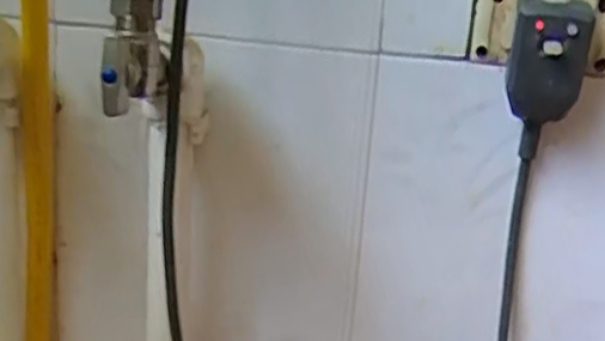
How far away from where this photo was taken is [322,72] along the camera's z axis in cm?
53.9

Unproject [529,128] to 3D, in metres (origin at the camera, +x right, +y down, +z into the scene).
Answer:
(0.132, -0.025, 0.466)

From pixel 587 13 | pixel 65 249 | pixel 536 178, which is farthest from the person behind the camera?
pixel 65 249

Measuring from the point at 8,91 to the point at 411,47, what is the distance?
0.236 m

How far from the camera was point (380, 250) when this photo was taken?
0.508 metres

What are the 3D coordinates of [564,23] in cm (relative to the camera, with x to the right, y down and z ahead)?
(14.0, -7.9, 42.6)

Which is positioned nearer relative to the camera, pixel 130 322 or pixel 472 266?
pixel 472 266

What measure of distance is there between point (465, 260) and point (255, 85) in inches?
6.82

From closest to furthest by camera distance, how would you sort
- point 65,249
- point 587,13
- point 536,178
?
point 587,13 → point 536,178 → point 65,249

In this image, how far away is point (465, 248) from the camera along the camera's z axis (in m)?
0.507

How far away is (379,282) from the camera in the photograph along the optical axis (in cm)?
51.3

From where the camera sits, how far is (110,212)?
0.551m

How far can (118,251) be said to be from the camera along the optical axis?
0.570 metres

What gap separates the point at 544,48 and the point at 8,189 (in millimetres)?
329

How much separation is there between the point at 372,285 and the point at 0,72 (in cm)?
25.4

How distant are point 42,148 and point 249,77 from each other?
132 millimetres

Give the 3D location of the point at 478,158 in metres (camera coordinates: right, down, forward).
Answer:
(0.109, -0.007, 0.493)

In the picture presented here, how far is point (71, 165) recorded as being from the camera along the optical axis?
52.0 centimetres

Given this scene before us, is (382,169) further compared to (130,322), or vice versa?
(130,322)

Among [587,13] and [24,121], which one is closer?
[587,13]

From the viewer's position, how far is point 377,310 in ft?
1.697

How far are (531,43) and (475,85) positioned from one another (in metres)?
0.059

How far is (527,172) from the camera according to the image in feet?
1.581
